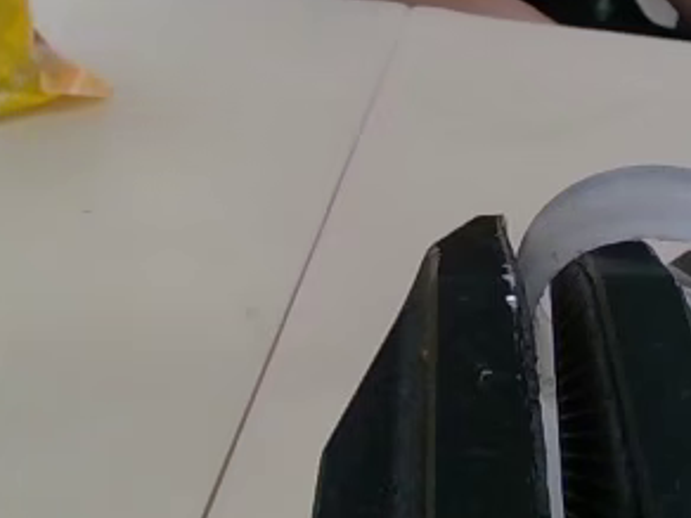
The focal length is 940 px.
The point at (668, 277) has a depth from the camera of 3.0 in.
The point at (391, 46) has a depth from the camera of 25.3 in.
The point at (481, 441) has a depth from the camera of 2.5 in.
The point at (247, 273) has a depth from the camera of 17.2 in.
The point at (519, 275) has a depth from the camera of 3.2 in.
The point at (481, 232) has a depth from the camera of 3.4 in.
